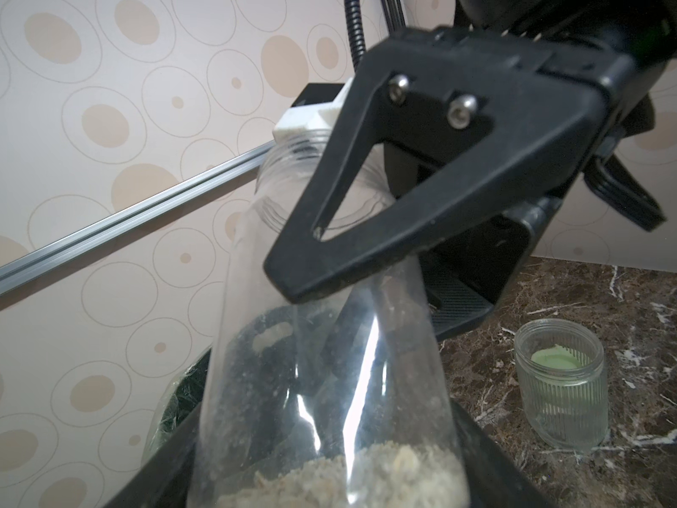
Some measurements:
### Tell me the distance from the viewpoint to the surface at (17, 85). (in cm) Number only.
36.9

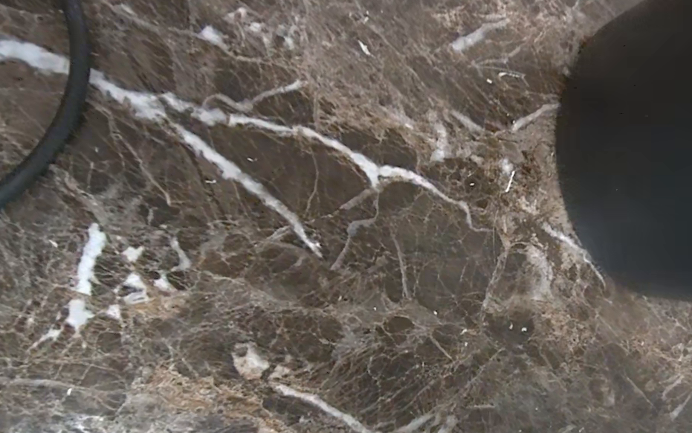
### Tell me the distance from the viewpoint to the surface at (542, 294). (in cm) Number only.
27.6

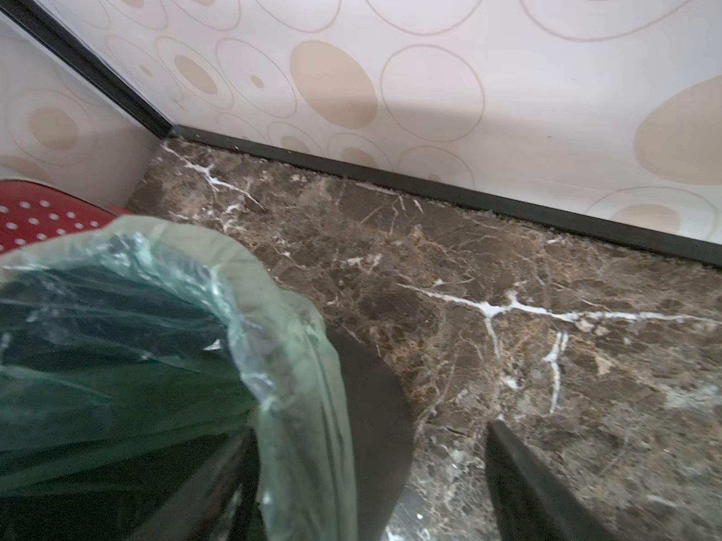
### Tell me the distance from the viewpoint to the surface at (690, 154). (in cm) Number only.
22.8

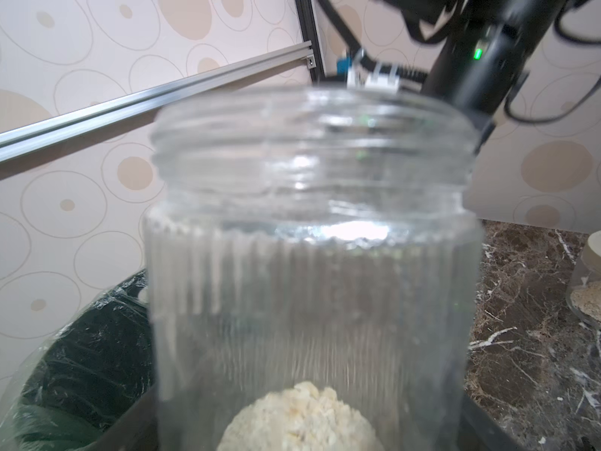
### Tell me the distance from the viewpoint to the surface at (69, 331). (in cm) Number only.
25.9

